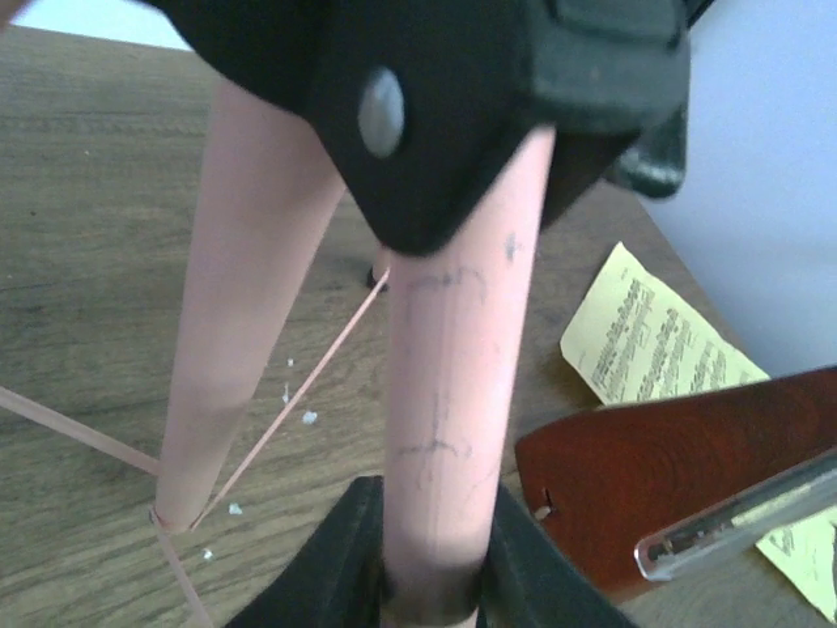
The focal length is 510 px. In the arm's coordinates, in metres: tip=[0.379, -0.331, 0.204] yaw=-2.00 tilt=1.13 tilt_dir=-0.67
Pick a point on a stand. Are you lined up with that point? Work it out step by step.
Stand: at (453, 432)
Spot straight below the gripper: (244, 620)
Gap right in the picture ≈ -0.016 m, after correcting for the viewing angle (in raw pixels, the point is right of the landing spot)
Gap up in the picture ≈ -0.004 m
Picture right, in the arm's axes = (cos(yaw), sin(yaw)) = (cos(-2.00), sin(-2.00)) = (-0.416, -0.909)
Picture up, in the arm's axes = (-sin(yaw), cos(yaw)) = (0.909, -0.416)
Move = gap right × picture right + gap up × picture up = -0.016 × (-0.416, -0.909) + (-0.004) × (0.909, -0.416) = (0.003, 0.016) m
New position = tip + move = (0.379, -0.331) + (0.003, 0.016) = (0.382, -0.315) m
Distance to move = √(0.003² + 0.016²) = 0.016 m
Lined up (within 0.02 m)? 0.016 < 0.02, so yes
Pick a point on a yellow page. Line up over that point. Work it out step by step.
Yellow page: at (653, 347)
Spot straight below the gripper: (244, 620)
Gap right in the picture ≈ 0.323 m
Gap up in the picture ≈ 0.233 m
Picture right, in the arm's axes = (cos(yaw), sin(yaw)) = (cos(-2.00), sin(-2.00)) = (-0.416, -0.909)
Picture up, in the arm's axes = (-sin(yaw), cos(yaw)) = (0.909, -0.416)
Move = gap right × picture right + gap up × picture up = 0.323 × (-0.416, -0.909) + 0.233 × (0.909, -0.416) = (0.077, -0.391) m
New position = tip + move = (0.379, -0.331) + (0.077, -0.391) = (0.456, -0.722) m
Distance to move = √(0.077² + (-0.391)²) = 0.399 m
Already lined up (within 0.02 m)? 0.399 ≥ 0.02, so no
